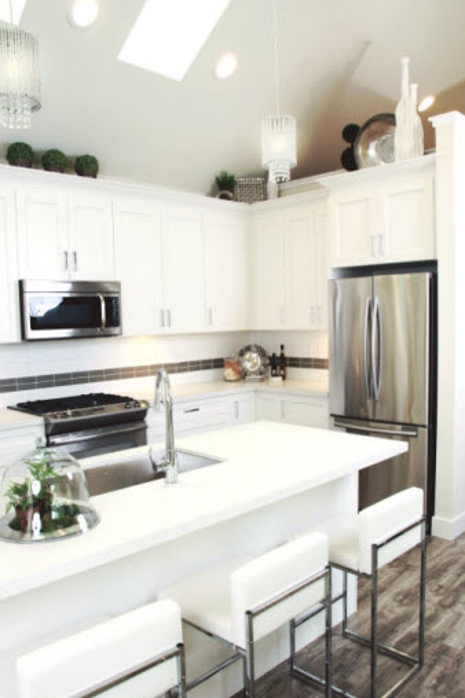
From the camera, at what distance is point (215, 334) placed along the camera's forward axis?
5564 mm

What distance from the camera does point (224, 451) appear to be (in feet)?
8.43

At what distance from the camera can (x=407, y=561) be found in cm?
346

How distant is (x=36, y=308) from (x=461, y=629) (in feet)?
10.2

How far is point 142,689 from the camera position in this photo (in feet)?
4.46

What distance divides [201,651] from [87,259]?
2.89 m

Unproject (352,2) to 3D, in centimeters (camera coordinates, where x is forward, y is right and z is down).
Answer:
(408, 84, -242)

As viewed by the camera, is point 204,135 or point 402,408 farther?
point 204,135

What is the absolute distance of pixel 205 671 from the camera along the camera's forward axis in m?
2.11

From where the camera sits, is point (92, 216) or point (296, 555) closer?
point (296, 555)

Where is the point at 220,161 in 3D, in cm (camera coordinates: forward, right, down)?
(509, -10, -165)

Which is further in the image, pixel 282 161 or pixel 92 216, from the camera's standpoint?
pixel 92 216

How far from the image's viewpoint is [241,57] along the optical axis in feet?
13.9

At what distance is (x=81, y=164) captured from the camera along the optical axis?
4.16m

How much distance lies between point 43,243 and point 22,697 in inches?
127

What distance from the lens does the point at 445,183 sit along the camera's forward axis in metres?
3.63

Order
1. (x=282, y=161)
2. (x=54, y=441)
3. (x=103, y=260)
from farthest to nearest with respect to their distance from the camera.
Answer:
(x=103, y=260)
(x=54, y=441)
(x=282, y=161)

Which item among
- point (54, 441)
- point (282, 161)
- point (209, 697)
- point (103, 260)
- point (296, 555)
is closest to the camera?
point (296, 555)

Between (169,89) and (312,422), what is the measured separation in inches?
107

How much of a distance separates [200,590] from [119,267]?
2951 millimetres

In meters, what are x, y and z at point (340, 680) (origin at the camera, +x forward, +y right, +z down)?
(2.34, 0.44, 1.36)

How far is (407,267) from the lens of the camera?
4220mm

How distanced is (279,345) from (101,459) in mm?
3304
